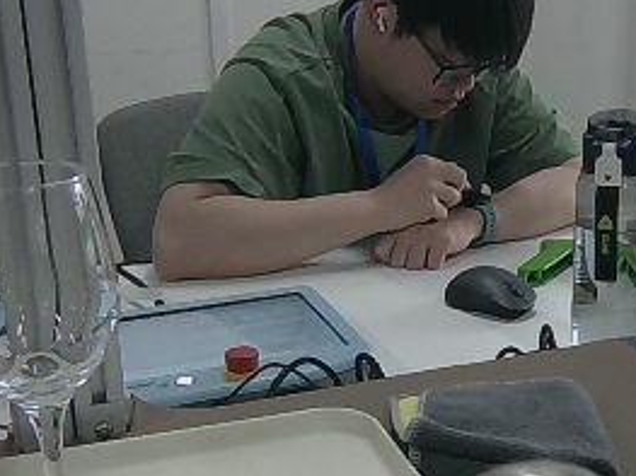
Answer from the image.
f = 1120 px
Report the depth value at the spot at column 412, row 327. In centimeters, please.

Roughly 117.4 centimeters.

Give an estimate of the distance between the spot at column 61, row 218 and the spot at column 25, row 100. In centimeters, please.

Estimated: 15.9 centimeters.

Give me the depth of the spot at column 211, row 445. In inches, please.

Close to 26.7 inches.

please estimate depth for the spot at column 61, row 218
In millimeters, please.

It's 499 millimeters away.

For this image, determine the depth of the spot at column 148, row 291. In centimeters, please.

I'd estimate 131.4 centimeters.

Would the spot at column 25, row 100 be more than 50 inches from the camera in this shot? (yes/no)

no

